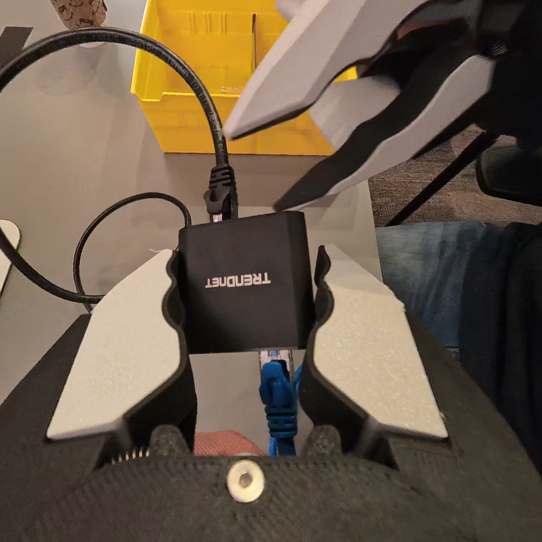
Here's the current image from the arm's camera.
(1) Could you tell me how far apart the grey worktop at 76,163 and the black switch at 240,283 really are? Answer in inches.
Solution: 16.7 in
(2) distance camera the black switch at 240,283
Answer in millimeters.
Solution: 110 mm
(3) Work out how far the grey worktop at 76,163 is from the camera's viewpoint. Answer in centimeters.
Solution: 40.3 cm
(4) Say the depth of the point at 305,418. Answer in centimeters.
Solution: 31.3 cm
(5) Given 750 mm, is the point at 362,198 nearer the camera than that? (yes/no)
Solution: yes
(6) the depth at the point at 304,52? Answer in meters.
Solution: 0.088 m
